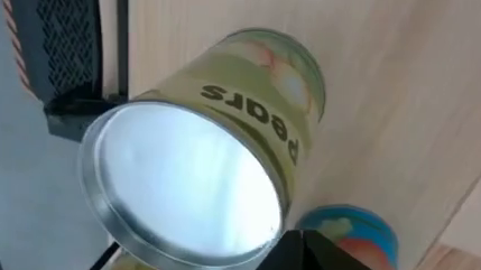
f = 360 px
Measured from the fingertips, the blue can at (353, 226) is 103 mm away.
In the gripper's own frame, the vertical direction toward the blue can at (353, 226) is down.
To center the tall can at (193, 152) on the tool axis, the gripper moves 32 mm left and 26 mm up.
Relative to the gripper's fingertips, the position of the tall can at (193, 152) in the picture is higher.
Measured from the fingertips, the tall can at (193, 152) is 43 mm away.
